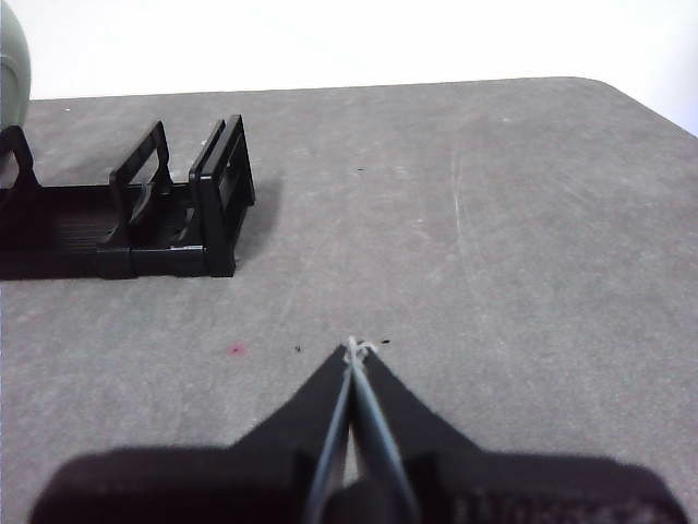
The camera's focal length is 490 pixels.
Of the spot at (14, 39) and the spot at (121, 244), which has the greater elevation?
spot at (14, 39)
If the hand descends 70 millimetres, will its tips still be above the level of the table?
yes
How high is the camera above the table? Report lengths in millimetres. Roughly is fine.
210
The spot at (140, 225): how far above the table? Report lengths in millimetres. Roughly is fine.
20
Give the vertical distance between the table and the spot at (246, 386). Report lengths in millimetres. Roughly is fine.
0
